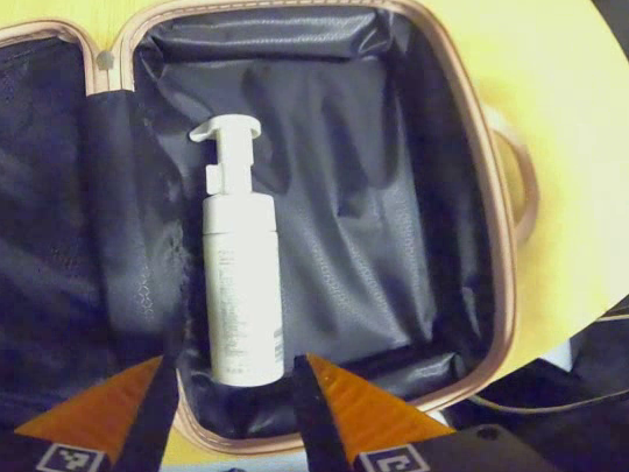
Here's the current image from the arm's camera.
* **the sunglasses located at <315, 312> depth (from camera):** No sunglasses visible.
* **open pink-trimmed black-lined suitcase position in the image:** <309, 0>
